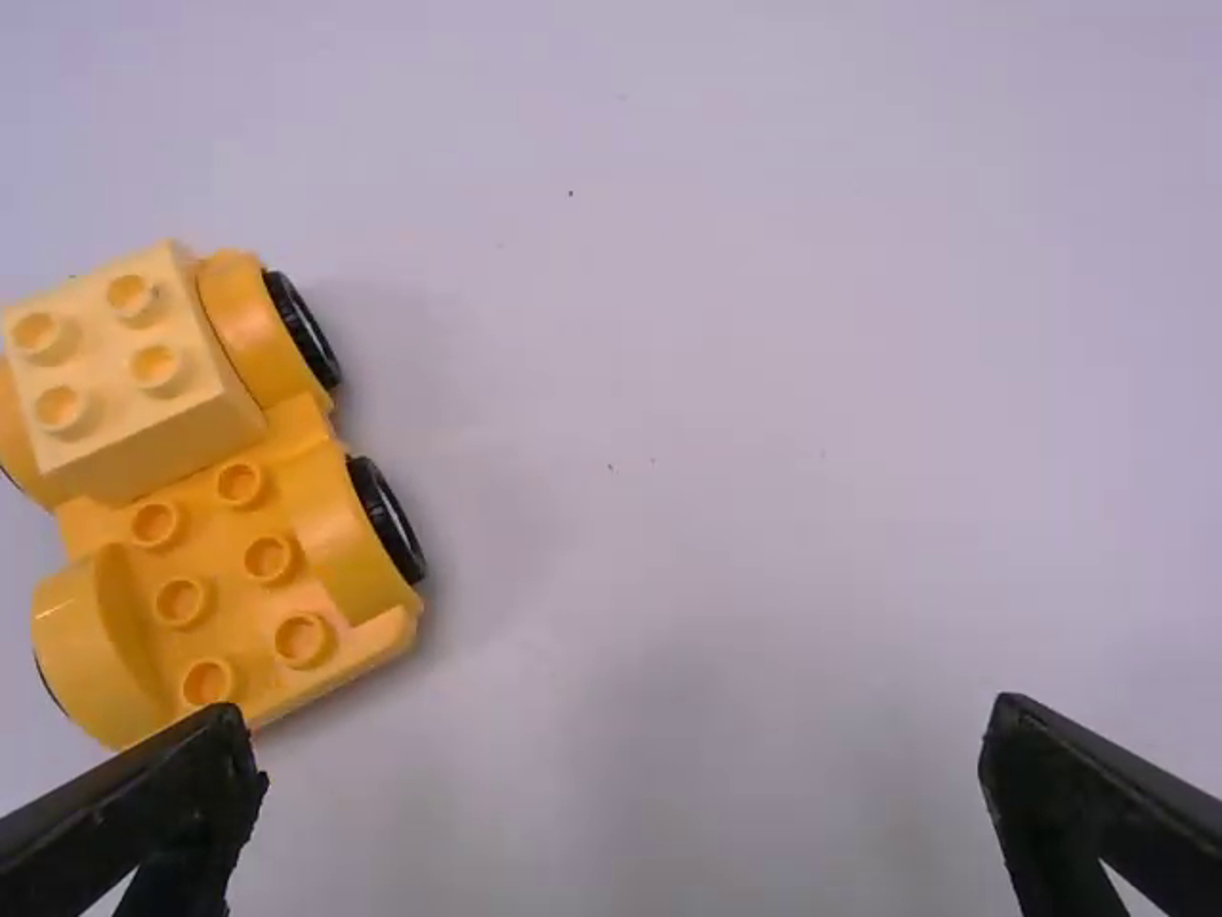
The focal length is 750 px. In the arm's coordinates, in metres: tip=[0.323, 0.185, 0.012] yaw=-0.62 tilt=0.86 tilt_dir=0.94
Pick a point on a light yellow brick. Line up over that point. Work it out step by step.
Light yellow brick: at (134, 369)
Spot straight below the gripper: (618, 757)
Gap right in the picture ≈ -0.080 m
Gap up in the picture ≈ 0.059 m
Picture right, in the arm's axes = (cos(yaw), sin(yaw)) = (cos(-0.62), sin(-0.62)) = (0.814, -0.581)
Picture up, in the arm's axes = (-sin(yaw), cos(yaw)) = (0.581, 0.814)
Move = gap right × picture right + gap up × picture up = -0.080 × (0.814, -0.581) + 0.059 × (0.581, 0.814) = (-0.031, 0.095) m
New position = tip + move = (0.323, 0.185) + (-0.031, 0.095) = (0.292, 0.280) m
Length of the move = √((-0.031)² + 0.095²) = 0.100 m
Lined up to begin with (within 0.02 m)? 0.100 ≥ 0.02, so no
